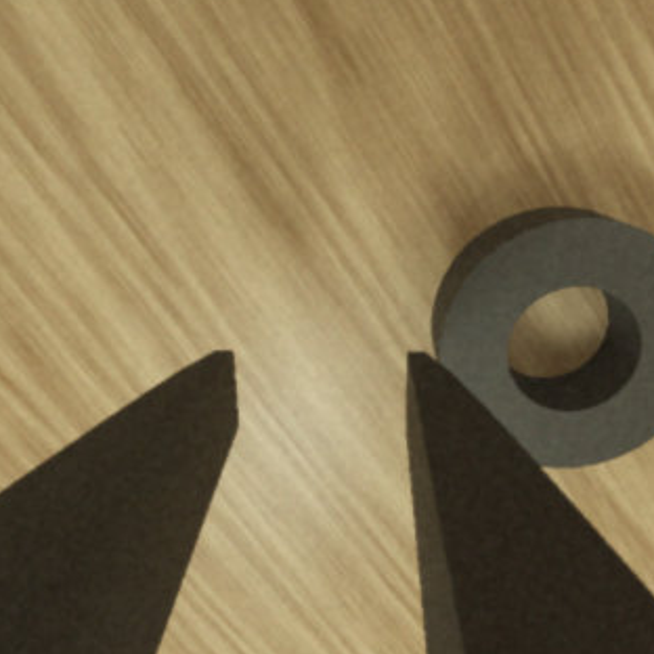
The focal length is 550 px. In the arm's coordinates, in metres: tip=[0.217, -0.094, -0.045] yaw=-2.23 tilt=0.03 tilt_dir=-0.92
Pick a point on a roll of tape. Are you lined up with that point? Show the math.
Roll of tape: at (627, 359)
Where the gripper would land: (332, 324)
Error right in the image: about 0.074 m
Error up in the image: about -0.003 m
Image right, in the arm's axes = (cos(yaw), sin(yaw)) = (cos(-2.23), sin(-2.23)) = (-0.612, -0.790)
Image up, in the arm's axes = (-sin(yaw), cos(yaw)) = (0.790, -0.612)
Move = error right * image right + error up * image up = 0.074 * (-0.612, -0.790) + (-0.003) * (0.790, -0.612) = (-0.048, -0.057) m
Target = tip + move = (0.217, -0.094) + (-0.048, -0.057) = (0.169, -0.151) m
Length of the move = sqrt((-0.048)^2 + (-0.057)^2) = 0.075 m
Lined up (within 0.02 m)? 0.075 >= 0.02, so no
